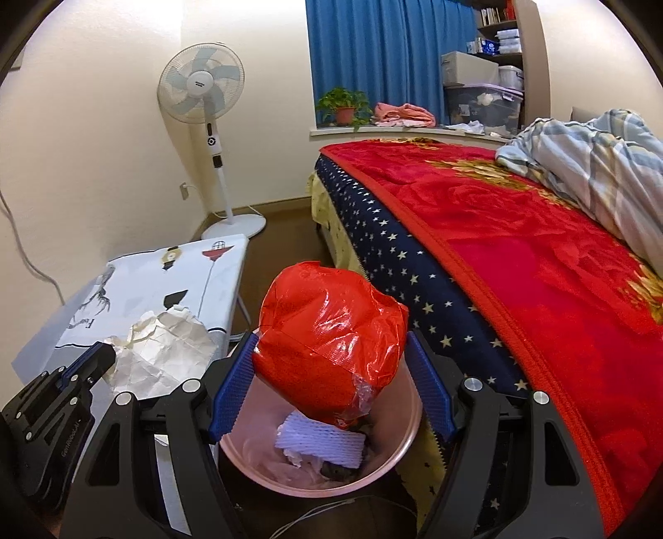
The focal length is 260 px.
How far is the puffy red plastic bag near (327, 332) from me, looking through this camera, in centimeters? The camera is separated from the puffy red plastic bag near (327, 332) by 10.2 centimeters.
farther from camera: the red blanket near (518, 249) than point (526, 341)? Yes.
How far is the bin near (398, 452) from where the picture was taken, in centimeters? The distance between the lens and the bin near (398, 452) is 19.8 centimeters.
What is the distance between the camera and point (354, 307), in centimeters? From the lens, point (354, 307) is about 11.2 centimeters away.
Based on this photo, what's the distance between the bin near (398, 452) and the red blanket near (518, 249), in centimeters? The actual distance between the bin near (398, 452) and the red blanket near (518, 249) is close to 24.3 centimeters.
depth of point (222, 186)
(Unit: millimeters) Point (222, 186) sits 1253 millimeters from the camera.
